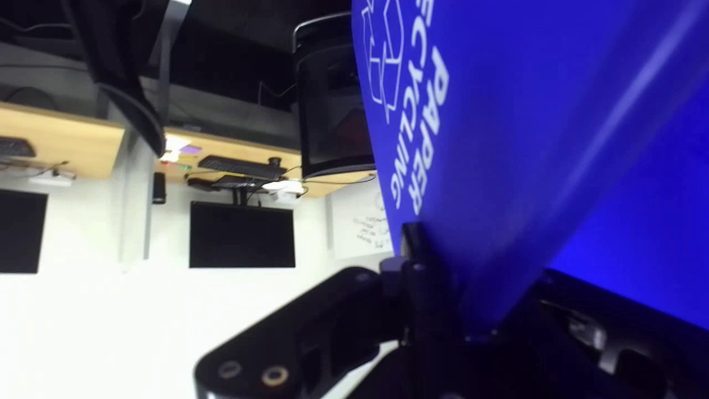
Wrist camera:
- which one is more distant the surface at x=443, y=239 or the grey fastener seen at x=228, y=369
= surface at x=443, y=239
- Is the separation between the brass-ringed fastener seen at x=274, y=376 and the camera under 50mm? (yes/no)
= no
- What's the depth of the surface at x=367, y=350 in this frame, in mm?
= 122
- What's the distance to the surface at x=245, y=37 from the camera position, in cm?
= 234.4
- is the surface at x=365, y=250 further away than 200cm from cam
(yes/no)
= yes
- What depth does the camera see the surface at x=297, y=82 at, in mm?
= 1688
